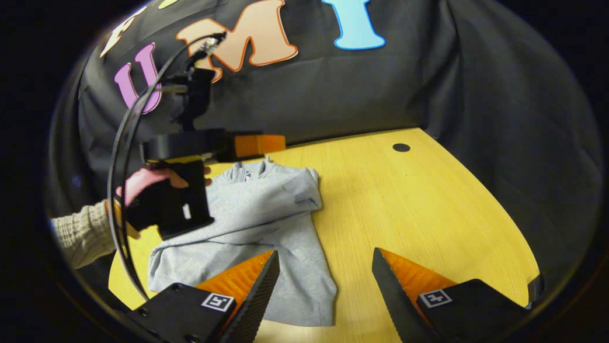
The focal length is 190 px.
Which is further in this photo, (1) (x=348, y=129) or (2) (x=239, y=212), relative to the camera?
(1) (x=348, y=129)

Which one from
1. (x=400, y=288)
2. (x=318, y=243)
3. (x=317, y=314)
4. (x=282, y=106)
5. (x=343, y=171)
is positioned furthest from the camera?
(x=282, y=106)

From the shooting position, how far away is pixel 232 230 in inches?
12.94

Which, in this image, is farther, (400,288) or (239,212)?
(239,212)

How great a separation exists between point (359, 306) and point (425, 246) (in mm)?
154

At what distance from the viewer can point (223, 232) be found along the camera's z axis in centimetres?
32.8

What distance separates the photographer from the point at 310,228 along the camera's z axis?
310 millimetres

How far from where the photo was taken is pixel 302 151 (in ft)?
1.926

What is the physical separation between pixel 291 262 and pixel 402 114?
62.8 cm

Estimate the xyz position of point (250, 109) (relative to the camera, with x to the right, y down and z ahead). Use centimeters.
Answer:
(-18.1, -23.0, 57.1)

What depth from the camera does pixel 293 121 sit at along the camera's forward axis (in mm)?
589

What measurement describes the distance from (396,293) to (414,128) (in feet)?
2.235

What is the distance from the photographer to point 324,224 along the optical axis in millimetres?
335

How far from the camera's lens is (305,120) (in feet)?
1.921

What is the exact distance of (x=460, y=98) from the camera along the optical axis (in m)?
0.531

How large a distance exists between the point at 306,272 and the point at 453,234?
0.267 meters

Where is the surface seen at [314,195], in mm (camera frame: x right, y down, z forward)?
(19, 52, 358)

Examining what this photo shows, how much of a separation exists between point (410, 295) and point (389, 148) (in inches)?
19.70

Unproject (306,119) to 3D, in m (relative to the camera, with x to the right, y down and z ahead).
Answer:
(0.003, -0.190, 0.584)

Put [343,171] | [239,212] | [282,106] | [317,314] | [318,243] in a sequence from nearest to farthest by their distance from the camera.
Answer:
[317,314]
[318,243]
[239,212]
[343,171]
[282,106]

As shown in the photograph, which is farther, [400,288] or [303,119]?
[303,119]

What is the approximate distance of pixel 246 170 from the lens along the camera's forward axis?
1.745 feet

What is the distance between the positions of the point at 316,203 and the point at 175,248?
1.172 ft
